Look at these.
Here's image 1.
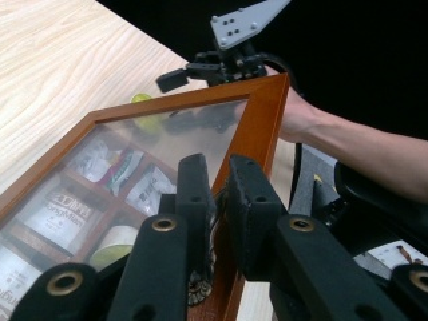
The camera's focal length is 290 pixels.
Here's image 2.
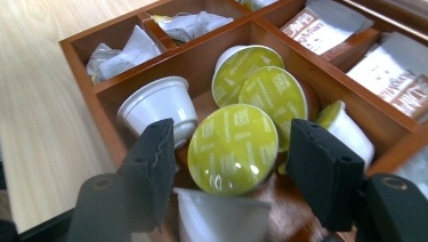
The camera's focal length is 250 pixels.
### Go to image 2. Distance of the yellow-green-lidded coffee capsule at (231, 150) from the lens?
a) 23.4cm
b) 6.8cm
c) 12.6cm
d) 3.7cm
c) 12.6cm

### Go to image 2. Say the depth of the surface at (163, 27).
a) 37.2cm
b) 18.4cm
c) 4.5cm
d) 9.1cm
b) 18.4cm

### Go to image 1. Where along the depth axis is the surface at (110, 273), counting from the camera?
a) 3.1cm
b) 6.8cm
b) 6.8cm

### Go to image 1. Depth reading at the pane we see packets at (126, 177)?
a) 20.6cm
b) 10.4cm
a) 20.6cm

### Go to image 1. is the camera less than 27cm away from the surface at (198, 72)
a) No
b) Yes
a) No

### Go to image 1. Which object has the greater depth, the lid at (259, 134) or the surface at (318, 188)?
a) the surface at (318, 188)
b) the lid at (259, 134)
a) the surface at (318, 188)

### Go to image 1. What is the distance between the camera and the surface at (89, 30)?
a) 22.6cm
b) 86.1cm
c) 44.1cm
c) 44.1cm

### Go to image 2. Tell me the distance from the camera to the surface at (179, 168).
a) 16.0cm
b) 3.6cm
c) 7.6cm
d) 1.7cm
a) 16.0cm

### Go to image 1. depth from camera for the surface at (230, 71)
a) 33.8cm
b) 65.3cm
a) 33.8cm

